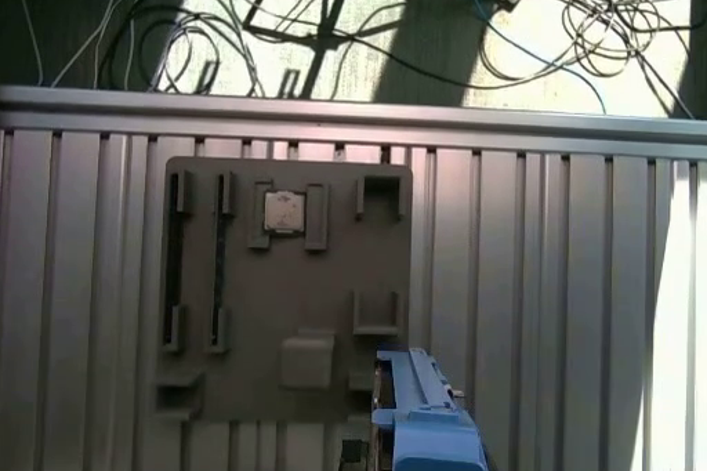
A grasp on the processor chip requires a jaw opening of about 3.2 centimeters.
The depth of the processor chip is 44.8 centimeters.
